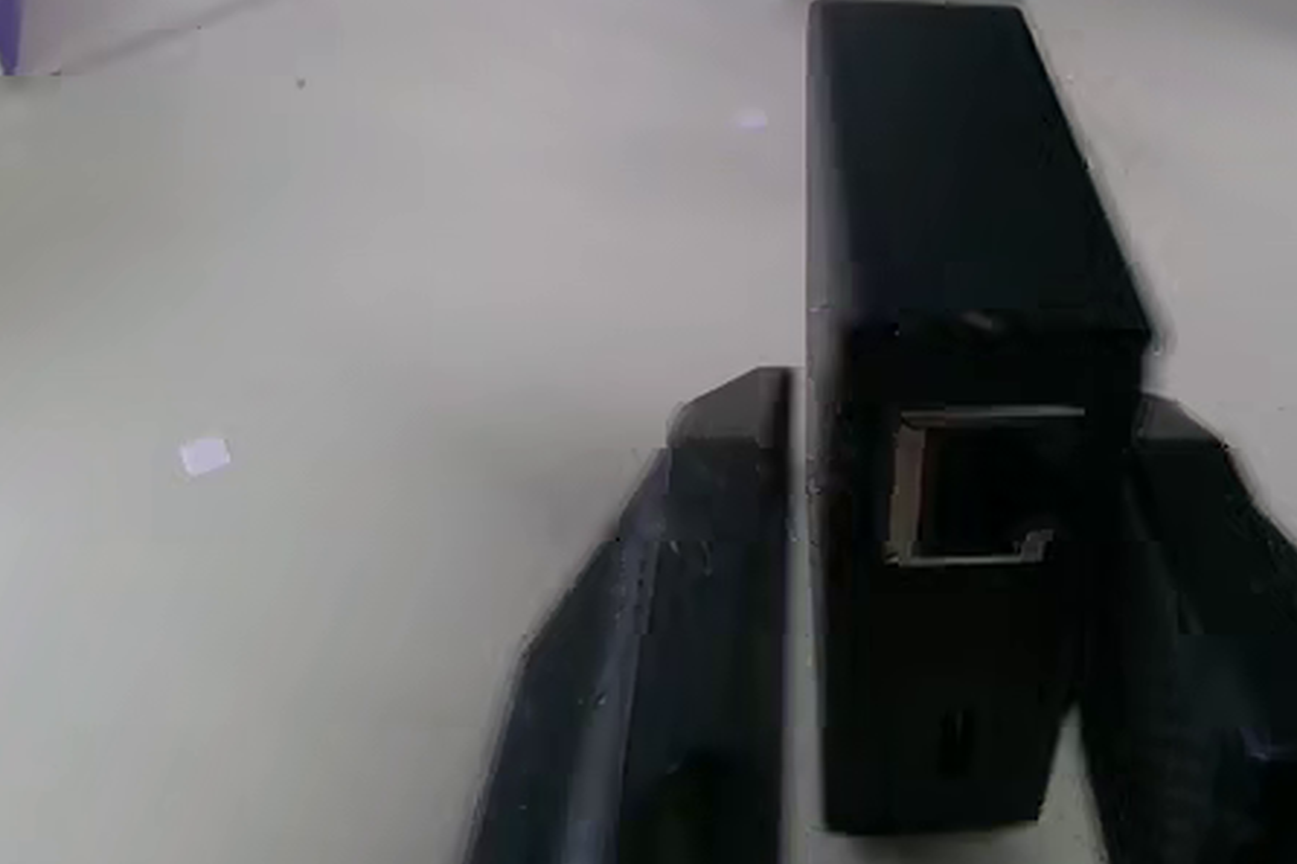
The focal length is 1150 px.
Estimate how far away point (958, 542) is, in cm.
7.7
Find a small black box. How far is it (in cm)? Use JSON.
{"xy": [975, 306], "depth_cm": 7.0}
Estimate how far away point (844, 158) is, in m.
0.084
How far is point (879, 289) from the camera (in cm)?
7.1
